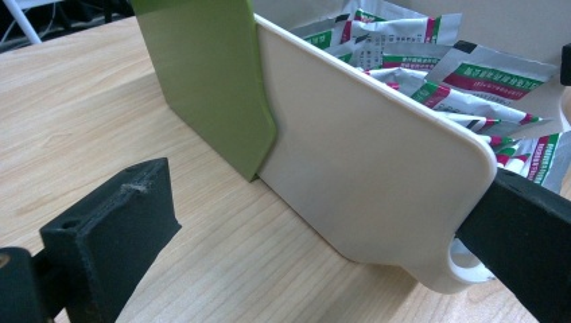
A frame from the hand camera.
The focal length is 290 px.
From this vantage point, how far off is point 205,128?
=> Roughly 0.212 metres.
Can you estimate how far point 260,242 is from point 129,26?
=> That's roughly 0.348 metres.
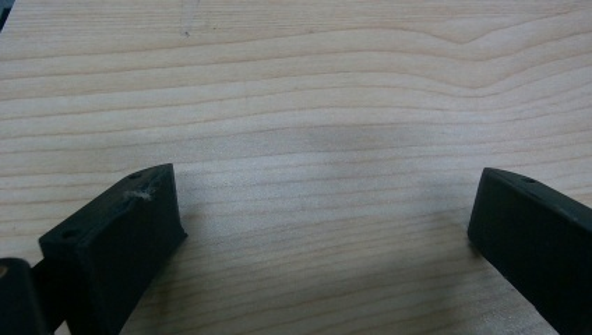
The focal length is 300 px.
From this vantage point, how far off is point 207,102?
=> Roughly 0.117 metres.
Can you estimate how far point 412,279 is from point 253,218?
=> That's roughly 0.052 metres.
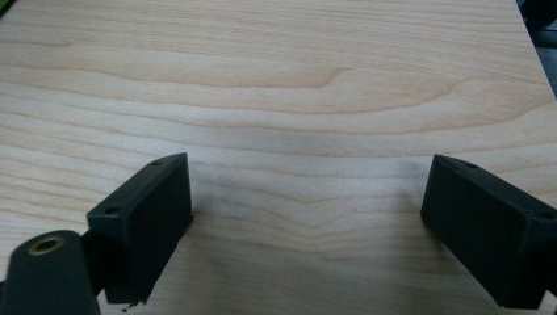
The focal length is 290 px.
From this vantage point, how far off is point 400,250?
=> Roughly 0.094 metres.
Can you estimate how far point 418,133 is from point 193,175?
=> That's roughly 0.091 metres.
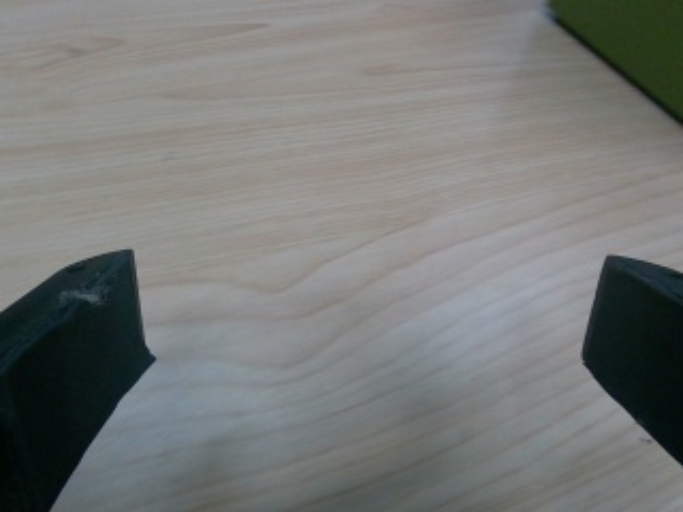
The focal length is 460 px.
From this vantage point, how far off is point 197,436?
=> Roughly 0.117 metres.
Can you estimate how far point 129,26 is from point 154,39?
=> That's roughly 0.019 metres.
